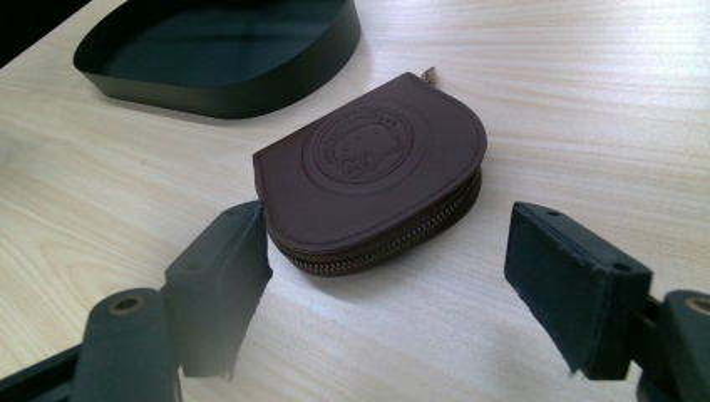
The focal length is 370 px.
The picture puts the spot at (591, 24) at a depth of 21.4 cm.
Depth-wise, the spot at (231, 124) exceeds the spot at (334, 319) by 10.1 cm.
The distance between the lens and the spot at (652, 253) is 13.6 cm.
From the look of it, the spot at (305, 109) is 24.4 cm from the camera.
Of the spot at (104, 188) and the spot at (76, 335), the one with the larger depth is the spot at (104, 188).
